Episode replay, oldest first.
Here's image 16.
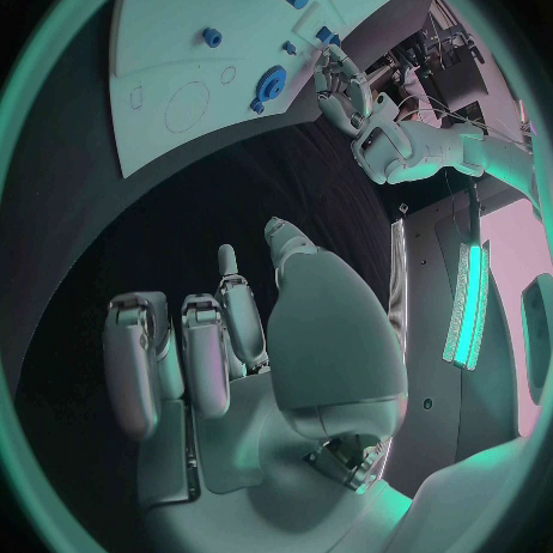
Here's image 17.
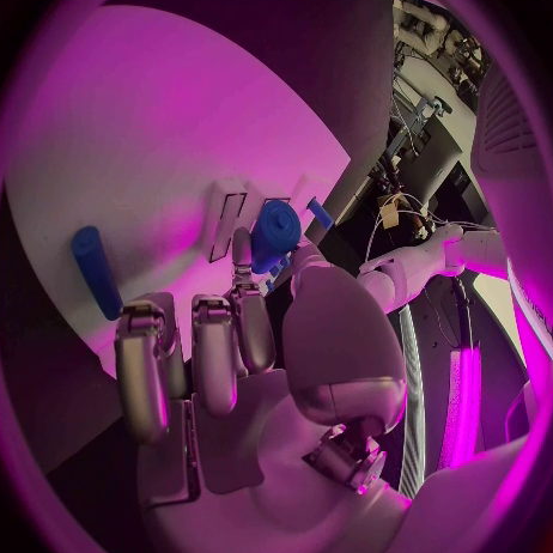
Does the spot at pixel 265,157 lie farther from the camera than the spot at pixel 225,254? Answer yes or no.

no

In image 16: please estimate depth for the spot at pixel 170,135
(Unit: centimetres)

The camera is 15.9 cm from the spot at pixel 170,135.

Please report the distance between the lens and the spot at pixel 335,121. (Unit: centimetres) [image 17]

Close to 14.5 cm.

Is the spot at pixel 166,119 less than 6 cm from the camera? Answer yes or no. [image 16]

no

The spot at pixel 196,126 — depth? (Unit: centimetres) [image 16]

The depth is 18.8 cm.

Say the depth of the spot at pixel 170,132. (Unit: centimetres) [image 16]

15.4 cm or so.

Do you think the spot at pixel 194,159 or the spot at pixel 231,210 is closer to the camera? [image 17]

The spot at pixel 194,159 sits closer.

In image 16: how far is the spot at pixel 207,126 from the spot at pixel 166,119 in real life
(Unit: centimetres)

The distance is about 8.9 cm.

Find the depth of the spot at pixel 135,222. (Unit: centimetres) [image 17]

Estimated at 6.4 cm.

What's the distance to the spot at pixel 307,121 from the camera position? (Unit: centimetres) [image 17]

About 11.5 cm from the camera.

